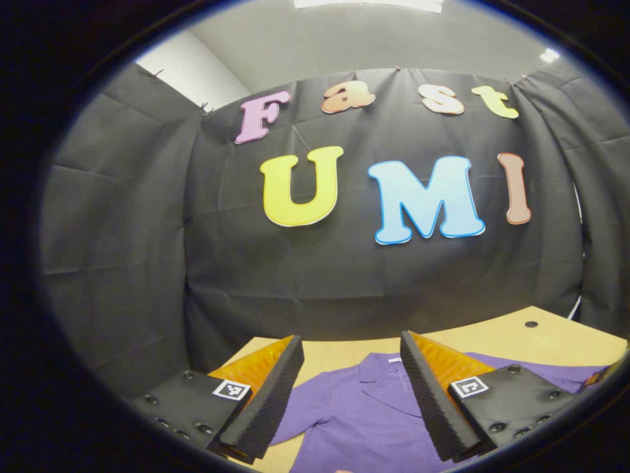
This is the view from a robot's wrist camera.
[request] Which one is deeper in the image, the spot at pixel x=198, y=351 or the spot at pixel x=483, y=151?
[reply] spot at pixel x=198, y=351
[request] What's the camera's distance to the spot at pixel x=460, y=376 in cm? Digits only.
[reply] 6.1
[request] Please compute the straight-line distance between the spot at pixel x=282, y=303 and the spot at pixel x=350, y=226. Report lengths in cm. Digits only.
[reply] 40.5
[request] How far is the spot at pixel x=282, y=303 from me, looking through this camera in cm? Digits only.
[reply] 74.6
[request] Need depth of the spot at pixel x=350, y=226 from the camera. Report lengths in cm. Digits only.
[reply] 69.7
